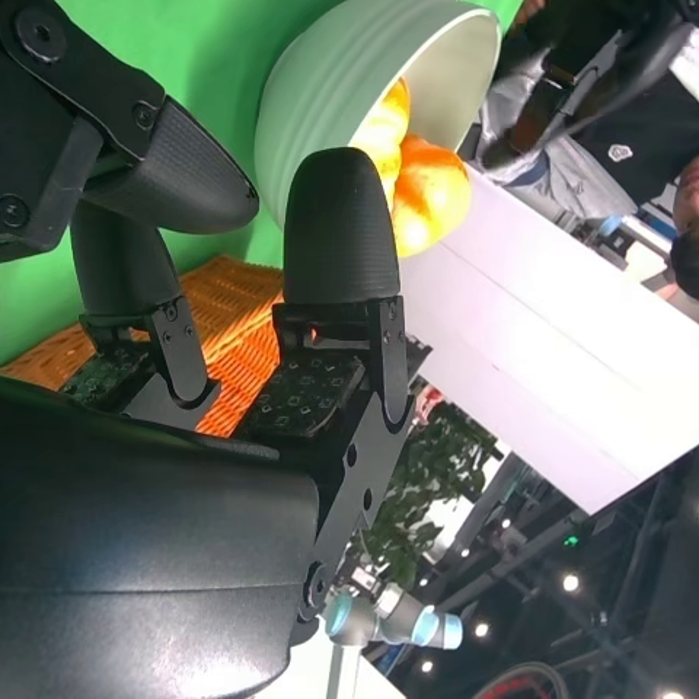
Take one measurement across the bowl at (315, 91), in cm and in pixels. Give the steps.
Physical size ≈ 17.0 cm
Edges: (254, 139), (500, 31)
Size in the image = √((500 - 254)² + (139 - 31)²) = 269 px
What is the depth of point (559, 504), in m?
5.221
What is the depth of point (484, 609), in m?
5.657
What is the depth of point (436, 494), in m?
4.669
